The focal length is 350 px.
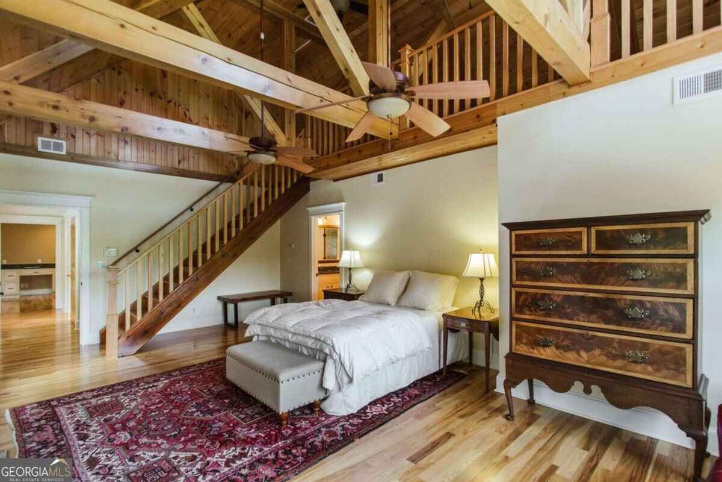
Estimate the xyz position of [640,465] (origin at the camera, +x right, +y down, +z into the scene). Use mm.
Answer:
(1718, 1378, 2158)

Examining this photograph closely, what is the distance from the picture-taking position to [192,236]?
6008 millimetres

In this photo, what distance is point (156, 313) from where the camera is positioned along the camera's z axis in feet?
15.4

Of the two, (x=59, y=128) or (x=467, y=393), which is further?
(x=59, y=128)

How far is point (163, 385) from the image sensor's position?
343 centimetres

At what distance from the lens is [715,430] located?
2.29 metres

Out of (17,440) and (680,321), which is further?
(17,440)

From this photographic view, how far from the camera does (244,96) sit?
496cm

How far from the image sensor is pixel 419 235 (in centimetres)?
480

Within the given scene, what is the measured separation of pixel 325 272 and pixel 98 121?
454cm

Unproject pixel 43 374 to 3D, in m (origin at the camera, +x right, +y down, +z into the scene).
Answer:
(-3.41, 1.43, 3.76)

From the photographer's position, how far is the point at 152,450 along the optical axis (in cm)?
236

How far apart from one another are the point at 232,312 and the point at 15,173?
365 centimetres

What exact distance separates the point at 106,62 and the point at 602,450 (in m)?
6.96

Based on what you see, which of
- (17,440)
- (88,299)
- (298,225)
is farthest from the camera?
(298,225)

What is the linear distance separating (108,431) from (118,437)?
0.15m

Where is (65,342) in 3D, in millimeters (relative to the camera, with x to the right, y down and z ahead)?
(-4249, 1457, 5043)

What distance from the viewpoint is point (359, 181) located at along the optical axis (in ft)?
18.7

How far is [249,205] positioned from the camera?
5832mm

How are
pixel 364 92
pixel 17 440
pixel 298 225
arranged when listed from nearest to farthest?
pixel 17 440, pixel 364 92, pixel 298 225

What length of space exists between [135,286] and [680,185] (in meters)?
6.64

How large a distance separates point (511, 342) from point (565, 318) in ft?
1.45

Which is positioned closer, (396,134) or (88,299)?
(396,134)
